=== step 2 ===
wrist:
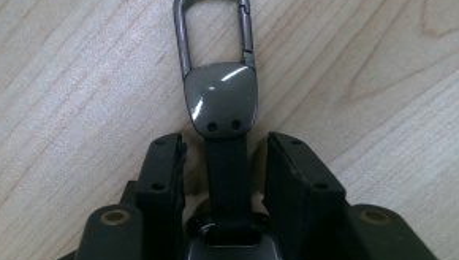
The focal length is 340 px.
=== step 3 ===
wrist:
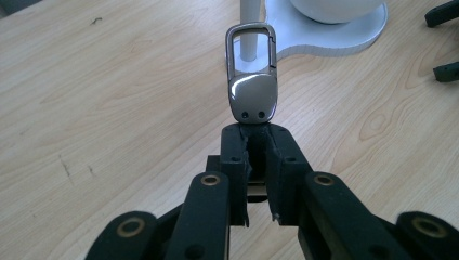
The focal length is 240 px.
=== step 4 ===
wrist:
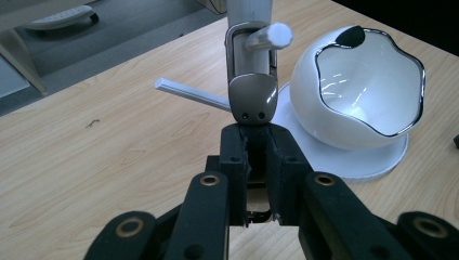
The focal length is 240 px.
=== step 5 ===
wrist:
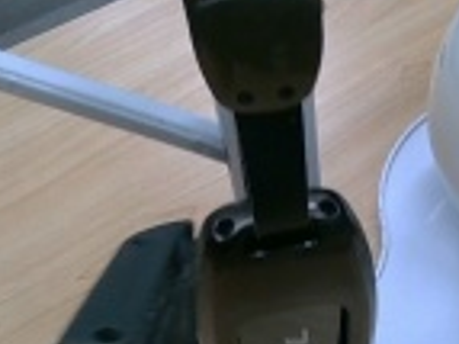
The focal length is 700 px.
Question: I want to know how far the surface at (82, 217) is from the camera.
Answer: Depth: 0.332 meters.

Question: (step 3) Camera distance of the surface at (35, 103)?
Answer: Estimated at 0.284 meters.

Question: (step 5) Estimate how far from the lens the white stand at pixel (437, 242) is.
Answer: Close to 0.274 meters.

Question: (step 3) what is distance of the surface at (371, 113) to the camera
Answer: 0.270 meters.

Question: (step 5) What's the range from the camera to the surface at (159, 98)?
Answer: It's 0.390 meters away.

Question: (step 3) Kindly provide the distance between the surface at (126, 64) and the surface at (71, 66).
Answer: Straight line: 0.074 meters.

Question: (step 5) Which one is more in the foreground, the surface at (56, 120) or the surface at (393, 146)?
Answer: The surface at (393, 146), by the look of it.

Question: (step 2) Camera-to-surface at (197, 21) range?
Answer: Close to 0.102 meters.

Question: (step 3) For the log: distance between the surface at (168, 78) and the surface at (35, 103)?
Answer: My estimate is 0.162 meters.

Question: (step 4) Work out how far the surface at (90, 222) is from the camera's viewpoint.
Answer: Around 0.250 meters.

